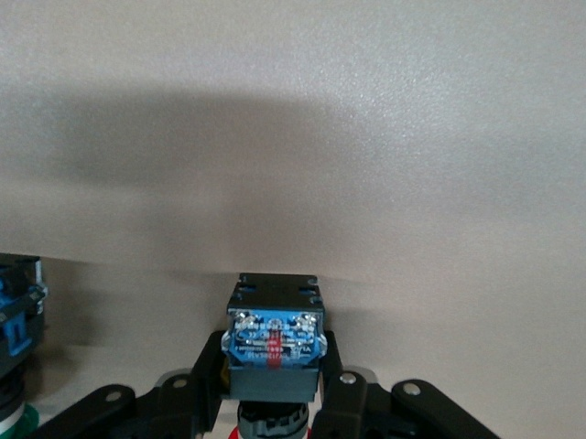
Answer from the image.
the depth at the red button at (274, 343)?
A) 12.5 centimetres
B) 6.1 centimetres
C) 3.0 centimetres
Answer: A)
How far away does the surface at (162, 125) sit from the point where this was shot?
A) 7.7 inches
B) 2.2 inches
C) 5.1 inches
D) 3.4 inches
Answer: C)
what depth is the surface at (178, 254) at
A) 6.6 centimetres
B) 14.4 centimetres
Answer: B)
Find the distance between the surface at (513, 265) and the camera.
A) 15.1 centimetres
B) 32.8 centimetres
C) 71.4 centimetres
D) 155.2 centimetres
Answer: A)
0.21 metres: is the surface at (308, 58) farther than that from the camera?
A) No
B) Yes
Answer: A)
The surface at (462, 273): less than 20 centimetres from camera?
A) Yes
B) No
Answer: A)
